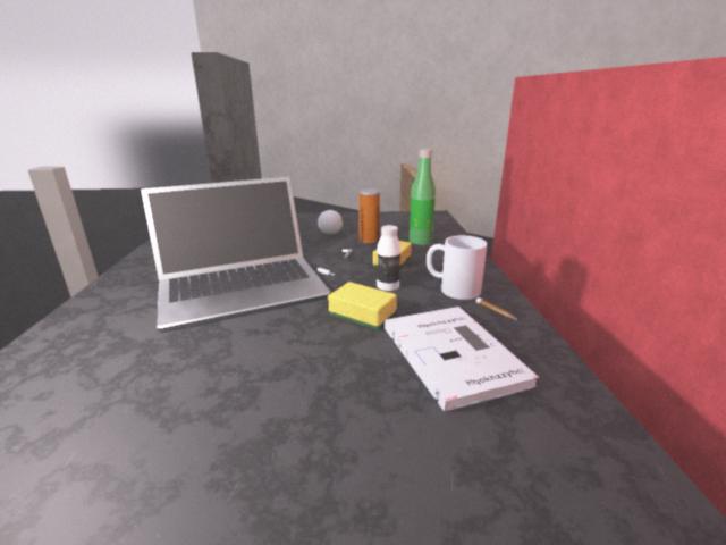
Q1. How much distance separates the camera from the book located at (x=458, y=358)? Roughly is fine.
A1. 557 mm

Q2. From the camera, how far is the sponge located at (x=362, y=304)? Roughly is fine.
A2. 656 mm

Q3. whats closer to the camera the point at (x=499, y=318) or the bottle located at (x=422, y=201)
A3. the point at (x=499, y=318)

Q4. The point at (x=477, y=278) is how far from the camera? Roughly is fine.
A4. 738 mm

